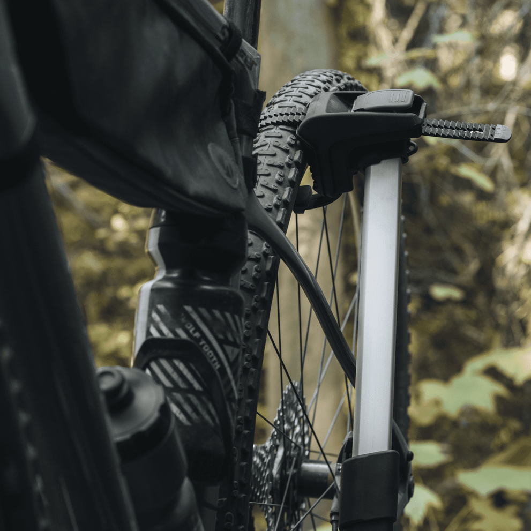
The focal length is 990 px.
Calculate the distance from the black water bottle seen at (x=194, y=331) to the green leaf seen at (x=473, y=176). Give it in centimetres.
Approximately 132.7 centimetres.
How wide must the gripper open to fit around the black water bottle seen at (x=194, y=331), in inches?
Maybe 2.7 inches.
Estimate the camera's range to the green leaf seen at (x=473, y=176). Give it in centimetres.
Maybe 188.6 centimetres.
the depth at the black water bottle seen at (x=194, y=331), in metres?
About 0.654 metres from the camera.
